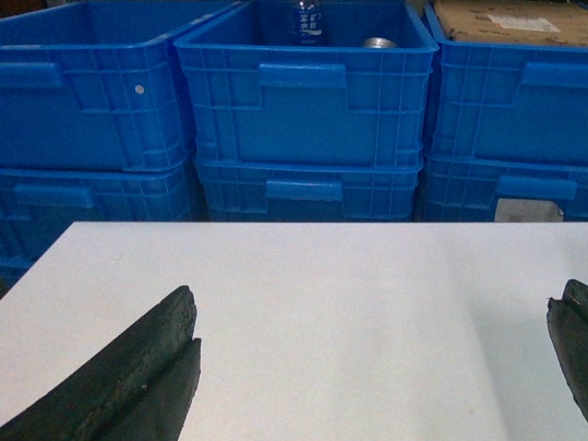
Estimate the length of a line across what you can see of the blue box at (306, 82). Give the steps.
Real span ≈ 28.9 cm
Opposite edges: (189, 82), (425, 84)
Span in pixels = sqrt((425 - 189)^2 + (84 - 82)^2) = 236 px
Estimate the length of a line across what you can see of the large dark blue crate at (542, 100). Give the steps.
Real span ≈ 15.5 cm
Opposite edges: (531, 161), (553, 46)
Span in pixels = sqrt((553 - 531)^2 + (161 - 46)^2) = 117 px
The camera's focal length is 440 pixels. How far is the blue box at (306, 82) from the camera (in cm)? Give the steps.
Distance from the camera = focal length * real span / span in pixels = 440 * 28.9 / 236 = 53.9 cm
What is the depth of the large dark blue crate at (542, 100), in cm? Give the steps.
Distance from the camera = focal length * real span / span in pixels = 440 * 15.5 / 117 = 58.3 cm
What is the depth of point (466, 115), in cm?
58.8
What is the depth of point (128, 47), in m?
0.486
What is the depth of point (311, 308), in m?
0.444
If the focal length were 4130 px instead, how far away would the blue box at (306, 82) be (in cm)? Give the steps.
Distance from the camera = focal length * real span / span in pixels = 4130 * 28.9 / 236 = 505.8 cm
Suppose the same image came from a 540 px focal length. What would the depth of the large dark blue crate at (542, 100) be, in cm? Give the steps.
Distance from the camera = focal length * real span / span in pixels = 540 * 15.5 / 117 = 71.5 cm
